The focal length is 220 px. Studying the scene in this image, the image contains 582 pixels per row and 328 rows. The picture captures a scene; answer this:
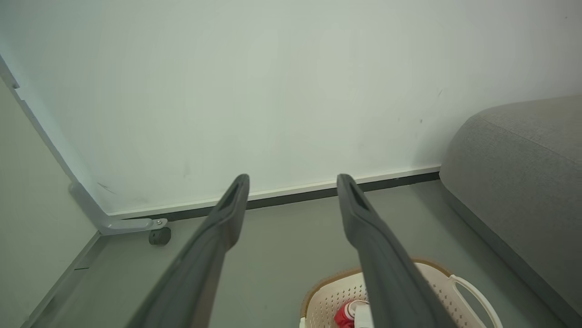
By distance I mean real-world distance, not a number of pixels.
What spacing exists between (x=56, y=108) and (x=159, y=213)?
0.396 m

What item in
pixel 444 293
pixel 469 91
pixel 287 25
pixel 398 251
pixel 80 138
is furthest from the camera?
pixel 469 91

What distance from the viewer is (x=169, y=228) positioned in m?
0.738

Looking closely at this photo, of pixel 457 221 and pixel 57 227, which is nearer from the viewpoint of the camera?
pixel 57 227

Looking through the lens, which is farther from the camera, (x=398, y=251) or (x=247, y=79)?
(x=247, y=79)

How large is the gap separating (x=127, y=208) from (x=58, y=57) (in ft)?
1.519

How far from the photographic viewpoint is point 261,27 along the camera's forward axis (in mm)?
513

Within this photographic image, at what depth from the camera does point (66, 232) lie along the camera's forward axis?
547 millimetres

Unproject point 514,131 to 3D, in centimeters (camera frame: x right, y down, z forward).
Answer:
(49.6, -9.5, 46.9)

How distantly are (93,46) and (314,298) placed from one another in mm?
737

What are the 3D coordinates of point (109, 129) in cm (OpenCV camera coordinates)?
(-50.5, -12.3, 58.1)

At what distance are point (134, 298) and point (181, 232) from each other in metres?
0.222

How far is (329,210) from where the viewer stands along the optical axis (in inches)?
30.06

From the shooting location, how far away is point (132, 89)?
1.773ft

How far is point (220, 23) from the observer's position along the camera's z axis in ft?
1.629

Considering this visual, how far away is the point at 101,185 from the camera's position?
66.2 centimetres

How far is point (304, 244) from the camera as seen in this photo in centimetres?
66.0
